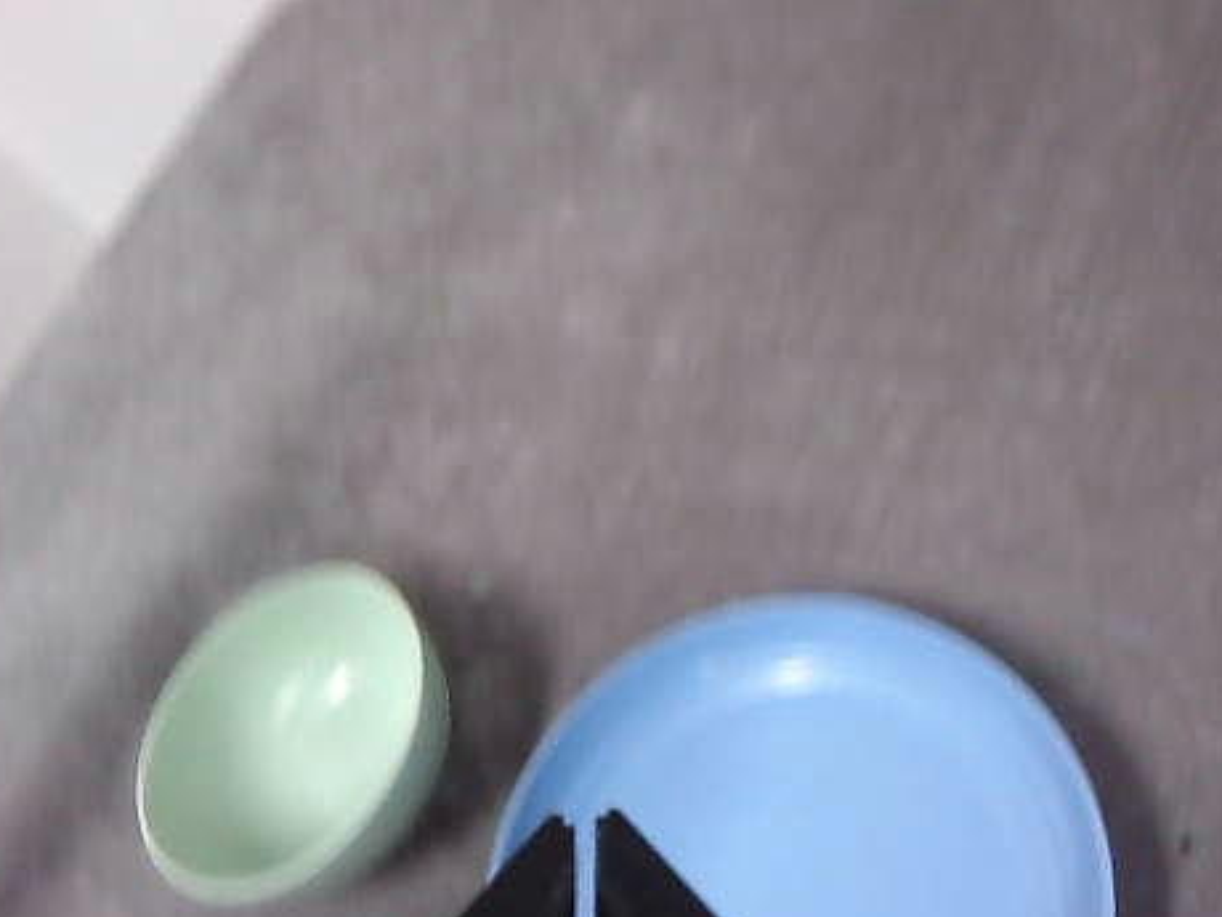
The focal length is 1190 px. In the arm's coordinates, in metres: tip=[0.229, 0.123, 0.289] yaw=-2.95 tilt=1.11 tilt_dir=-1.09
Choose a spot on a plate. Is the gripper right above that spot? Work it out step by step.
Plate: pixel (824, 870)
Going straight down, the gripper lands: below the picture
Offset right in the picture: about -0.056 m
Offset up in the picture: about 0.108 m
Picture right, in the arm's axes = (cos(yaw), sin(yaw)) = (cos(-2.95), sin(-2.95)) = (-0.982, -0.190)
Picture up, in the arm's axes = (-sin(yaw), cos(yaw)) = (0.190, -0.982)
Move = offset right * picture right + offset up * picture up = -0.056 * (-0.982, -0.190) + 0.108 * (0.190, -0.982) = (0.076, -0.095) m
New position = tip + move = (0.229, 0.123) + (0.076, -0.095) = (0.305, 0.028) m
Distance to move = sqrt(0.076^2 + (-0.095)^2) = 0.122 m
Lined up (within 0.02 m)? 0.122 >= 0.02, so no
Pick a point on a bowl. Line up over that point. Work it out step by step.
Bowl: pixel (296, 726)
Going straight down, the gripper lands: below the picture
Offset right in the picture: about -0.279 m
Offset up in the picture: about 0.215 m
Picture right, in the arm's axes = (cos(yaw), sin(yaw)) = (cos(-2.95), sin(-2.95)) = (-0.982, -0.190)
Picture up, in the arm's axes = (-sin(yaw), cos(yaw)) = (0.190, -0.982)
Move = offset right * picture right + offset up * picture up = -0.279 * (-0.982, -0.190) + 0.215 * (0.190, -0.982) = (0.315, -0.158) m
New position = tip + move = (0.229, 0.123) + (0.315, -0.158) = (0.544, -0.035) m
Distance to move = sqrt(0.315^2 + (-0.158)^2) = 0.352 m
Lined up already (within 0.02 m)? 0.352 >= 0.02, so no
